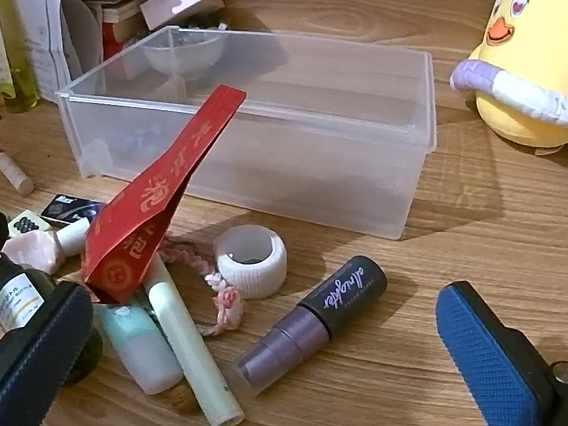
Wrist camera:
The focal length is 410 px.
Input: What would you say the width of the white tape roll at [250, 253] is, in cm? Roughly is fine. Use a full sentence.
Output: The white tape roll at [250, 253] is roughly 4 cm across.
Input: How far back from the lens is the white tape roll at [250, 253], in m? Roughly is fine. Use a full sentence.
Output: The distance between the lens and the white tape roll at [250, 253] is 0.22 m.
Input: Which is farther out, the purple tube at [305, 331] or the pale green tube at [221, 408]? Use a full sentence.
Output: Of the purple tube at [305, 331] and the pale green tube at [221, 408], the one farther from the camera is the purple tube.
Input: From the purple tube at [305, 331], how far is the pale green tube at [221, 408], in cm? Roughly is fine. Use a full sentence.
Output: The segment joining the purple tube at [305, 331] and the pale green tube at [221, 408] has a length of 5 cm.
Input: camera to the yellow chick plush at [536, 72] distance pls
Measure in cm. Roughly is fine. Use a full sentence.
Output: From the viewpoint of this photo, the yellow chick plush at [536, 72] is 26 cm away.
